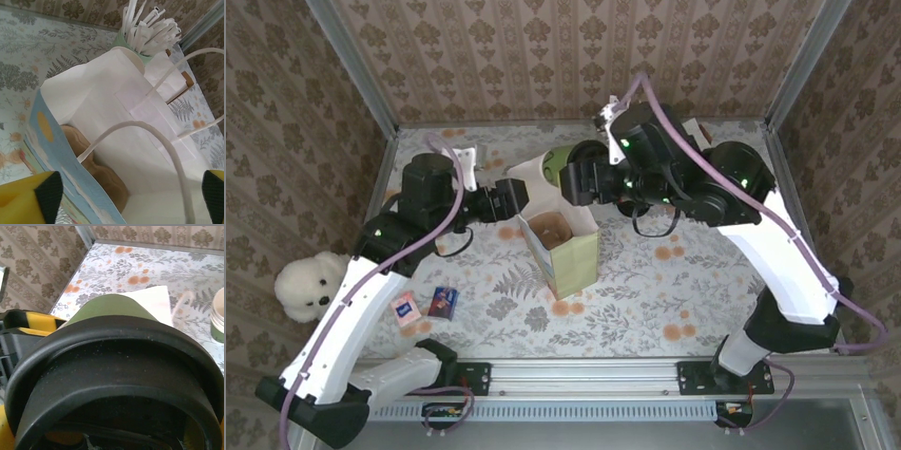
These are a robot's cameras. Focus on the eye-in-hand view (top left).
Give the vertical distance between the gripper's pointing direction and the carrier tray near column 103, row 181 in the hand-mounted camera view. Down 0.220 m.
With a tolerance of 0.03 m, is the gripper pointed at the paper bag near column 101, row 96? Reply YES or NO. NO.
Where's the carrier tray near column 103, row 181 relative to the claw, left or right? Left.
